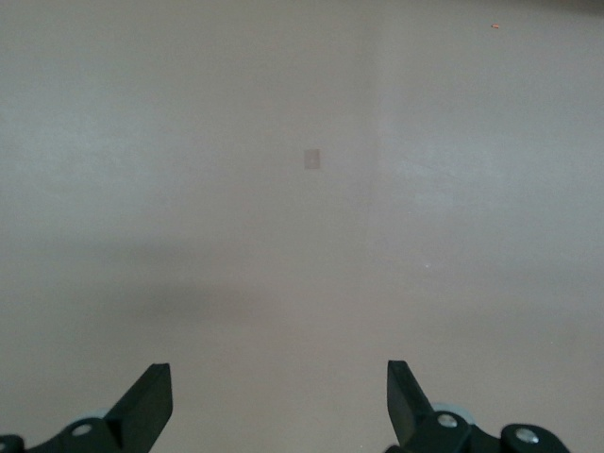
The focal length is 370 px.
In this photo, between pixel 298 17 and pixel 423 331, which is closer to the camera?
pixel 298 17

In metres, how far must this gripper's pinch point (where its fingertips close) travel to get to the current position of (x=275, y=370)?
0.454

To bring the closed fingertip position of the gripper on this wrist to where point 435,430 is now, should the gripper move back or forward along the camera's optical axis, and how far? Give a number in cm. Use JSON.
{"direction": "back", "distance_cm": 6.5}

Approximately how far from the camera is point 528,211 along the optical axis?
0.571 meters

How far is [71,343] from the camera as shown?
0.576m

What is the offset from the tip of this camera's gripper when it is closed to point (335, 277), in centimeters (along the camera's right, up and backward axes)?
(5.8, -1.2, -41.1)

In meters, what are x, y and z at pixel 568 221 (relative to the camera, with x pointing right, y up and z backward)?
(0.418, 0.015, -0.574)

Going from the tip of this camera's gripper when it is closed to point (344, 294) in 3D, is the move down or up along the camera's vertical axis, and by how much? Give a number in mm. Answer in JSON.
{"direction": "down", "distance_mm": 39}

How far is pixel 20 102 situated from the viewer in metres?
0.541

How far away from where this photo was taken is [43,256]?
1.846ft

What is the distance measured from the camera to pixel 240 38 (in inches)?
21.25

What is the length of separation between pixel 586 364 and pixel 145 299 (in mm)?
722

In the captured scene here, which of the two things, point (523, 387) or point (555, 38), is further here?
point (523, 387)

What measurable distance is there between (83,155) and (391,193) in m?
0.473

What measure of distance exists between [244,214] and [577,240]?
0.527m

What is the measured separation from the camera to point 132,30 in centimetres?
53.5

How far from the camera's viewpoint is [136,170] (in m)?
0.554

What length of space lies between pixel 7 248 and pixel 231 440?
46.6cm

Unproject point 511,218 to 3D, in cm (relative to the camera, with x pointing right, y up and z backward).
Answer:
(32.6, 1.9, -57.2)

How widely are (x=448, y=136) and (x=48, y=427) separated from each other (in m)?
0.786

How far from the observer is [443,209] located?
1.865 feet

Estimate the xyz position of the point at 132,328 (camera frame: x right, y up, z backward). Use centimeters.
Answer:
(-27.3, -15.6, -57.6)

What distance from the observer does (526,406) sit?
1.971 ft

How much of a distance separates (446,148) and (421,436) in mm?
529
